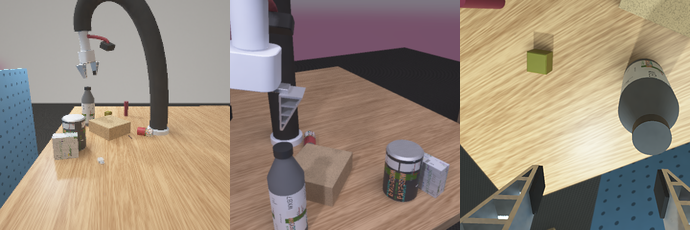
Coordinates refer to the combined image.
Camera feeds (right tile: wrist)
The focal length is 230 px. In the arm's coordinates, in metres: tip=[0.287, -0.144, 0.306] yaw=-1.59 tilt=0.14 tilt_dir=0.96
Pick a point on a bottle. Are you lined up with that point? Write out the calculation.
Bottle: at (648, 106)
Going straight down, the gripper lands at: (620, 82)
Error right in the image ≈ 0.032 m
Error up in the image ≈ 0.024 m (as if seen from straight overhead; perspective puts the point's pixel below the landing spot)
Image right, in the arm's axes = (cos(yaw), sin(yaw)) = (cos(-1.59), sin(-1.59)) = (-0.019, -1.000)
Image up, in the arm's axes = (-sin(yaw), cos(yaw)) = (1.000, -0.019)
Move = error right × image right + error up × image up = 0.032 × (-0.019, -1.000) + 0.024 × (1.000, -0.019) = (0.023, -0.032) m
New position = tip + move = (0.287, -0.144) + (0.023, -0.032) = (0.310, -0.176) m
Distance to move = √(0.023² + (-0.032)²) = 0.039 m
Lined up (within 0.02 m)? 0.039 ≥ 0.02, so no
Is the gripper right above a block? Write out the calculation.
Block: at (539, 61)
Going straight down, the gripper lands at: (620, 82)
Error right in the image ≈ -0.111 m
Error up in the image ≈ 0.030 m
Image right, in the arm's axes = (cos(yaw), sin(yaw)) = (cos(-1.59), sin(-1.59)) = (-0.019, -1.000)
Image up, in the arm's axes = (-sin(yaw), cos(yaw)) = (1.000, -0.019)
Move = error right × image right + error up × image up = -0.111 × (-0.019, -1.000) + 0.030 × (1.000, -0.019) = (0.032, 0.110) m
New position = tip + move = (0.287, -0.144) + (0.032, 0.110) = (0.319, -0.034) m
Distance to move = √(0.032² + 0.110²) = 0.115 m
Lined up (within 0.02 m)? 0.115 ≥ 0.02, so no
